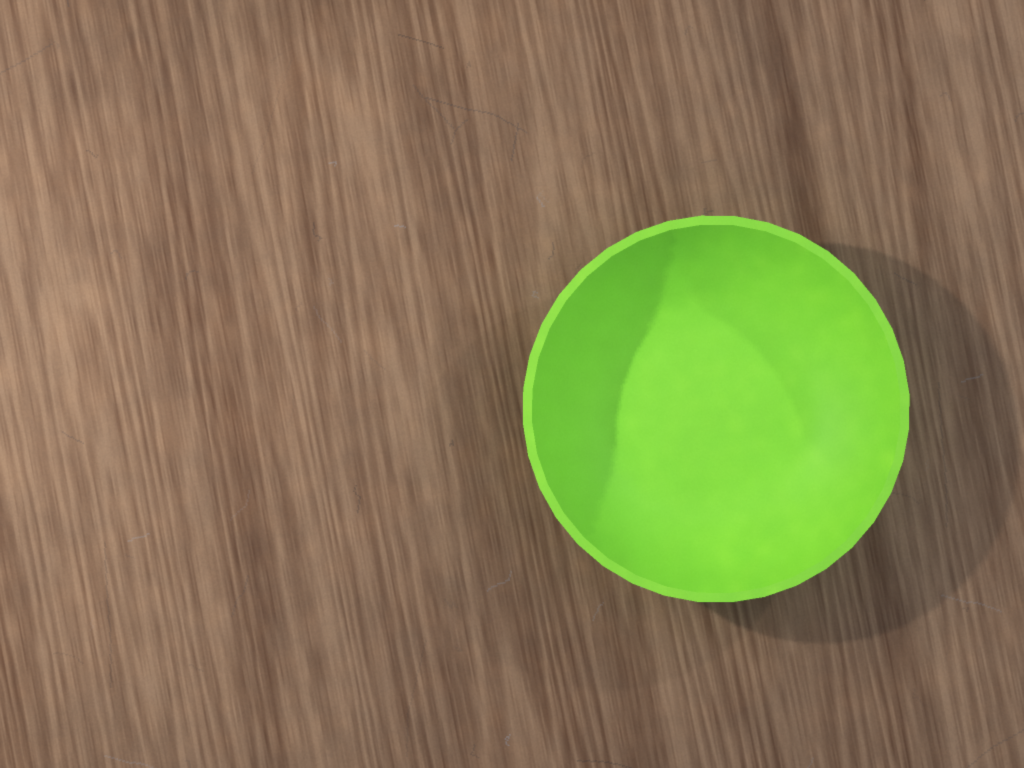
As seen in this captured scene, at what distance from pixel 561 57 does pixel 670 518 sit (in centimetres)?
16.3

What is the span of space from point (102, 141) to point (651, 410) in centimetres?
21.1

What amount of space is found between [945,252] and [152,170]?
0.28 metres

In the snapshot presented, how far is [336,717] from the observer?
0.68 m

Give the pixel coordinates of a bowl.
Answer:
[716,408]

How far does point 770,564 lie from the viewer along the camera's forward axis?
658 millimetres

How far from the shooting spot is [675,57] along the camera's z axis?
2.249 feet

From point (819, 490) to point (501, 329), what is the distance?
12.1 cm

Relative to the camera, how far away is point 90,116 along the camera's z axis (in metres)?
0.69

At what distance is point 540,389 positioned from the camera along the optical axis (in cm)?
65.6

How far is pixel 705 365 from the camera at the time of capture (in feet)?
2.22

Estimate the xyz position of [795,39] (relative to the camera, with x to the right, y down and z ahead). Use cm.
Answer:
(9.8, -11.9, 68.6)

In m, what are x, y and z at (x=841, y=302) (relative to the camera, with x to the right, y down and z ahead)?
(0.110, -0.027, 0.661)

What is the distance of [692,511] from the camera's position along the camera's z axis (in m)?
0.68

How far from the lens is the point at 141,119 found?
2.246 feet
